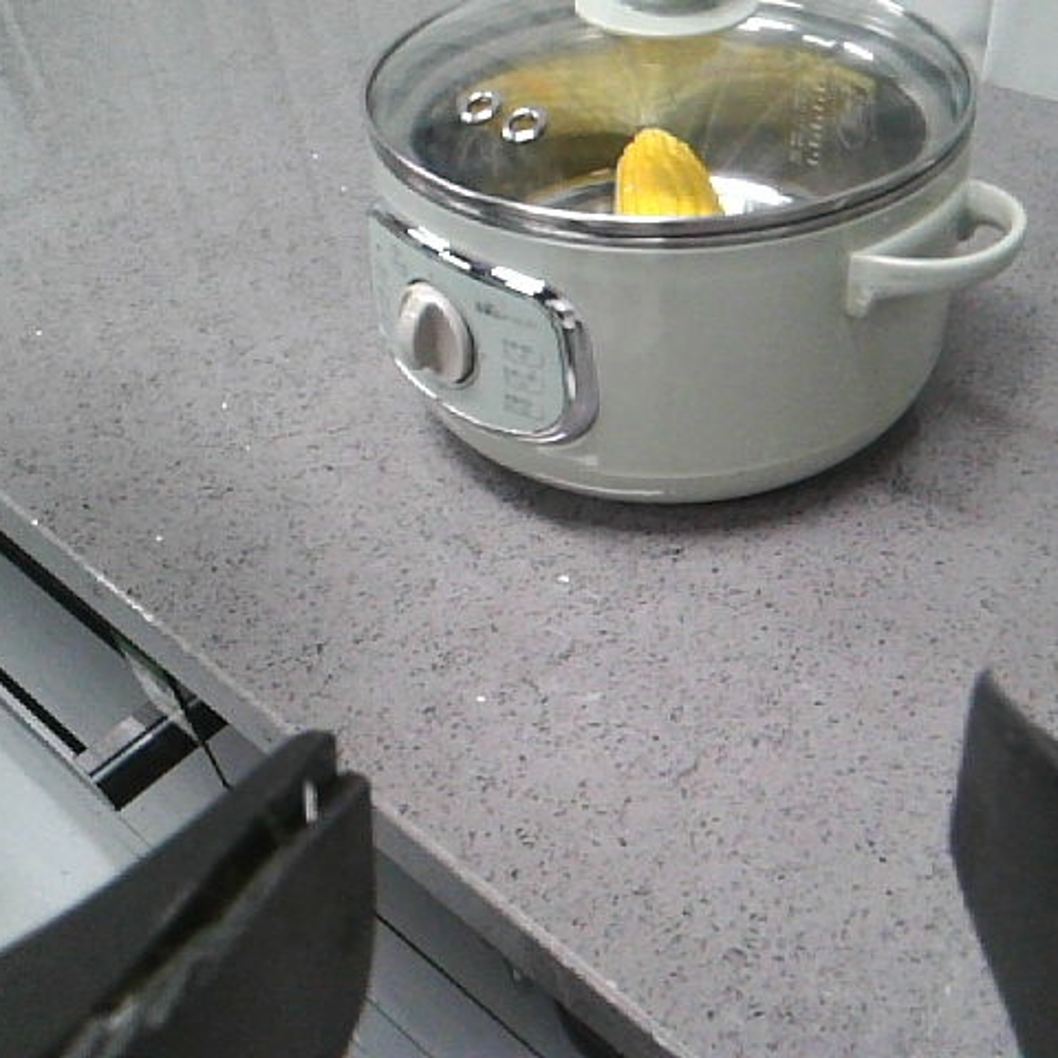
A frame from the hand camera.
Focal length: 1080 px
> Which side of the corn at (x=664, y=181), left or right, should a spoon go if it must sit between the corn and the round knob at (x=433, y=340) in the picture?
left
> Looking from the camera, where would a wedge on the pot handle stop it from drifting sideways into the round knob, left or right?
left
> If the picture loses rows of pixels from its top, does the round knob outlast the corn?
yes
> Scanning the image column by column from left to right, which do you reach first, the corn or the pot handle?
the corn
> To crop the round knob out of the photo while keeping the corn, which edge should you trim from: top or bottom?
bottom
